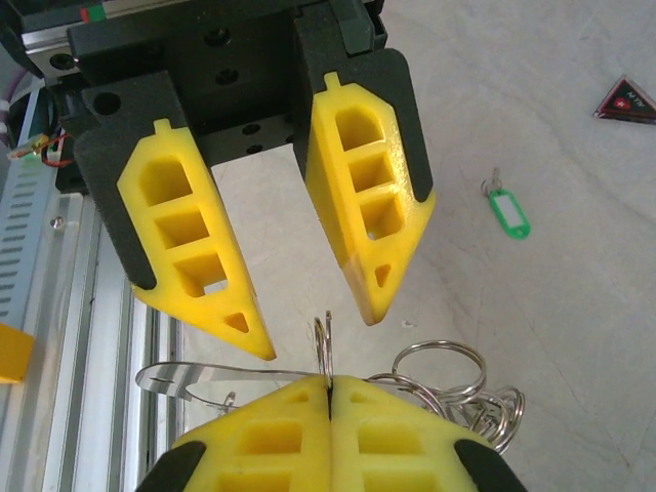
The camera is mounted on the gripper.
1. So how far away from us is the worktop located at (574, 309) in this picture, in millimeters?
301
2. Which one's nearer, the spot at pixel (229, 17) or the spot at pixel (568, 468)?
spot at pixel (229, 17)
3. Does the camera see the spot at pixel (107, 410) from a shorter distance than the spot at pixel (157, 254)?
no
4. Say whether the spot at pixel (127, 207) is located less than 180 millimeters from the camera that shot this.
yes
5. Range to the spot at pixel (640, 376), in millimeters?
278
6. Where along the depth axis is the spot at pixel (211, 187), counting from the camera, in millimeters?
97
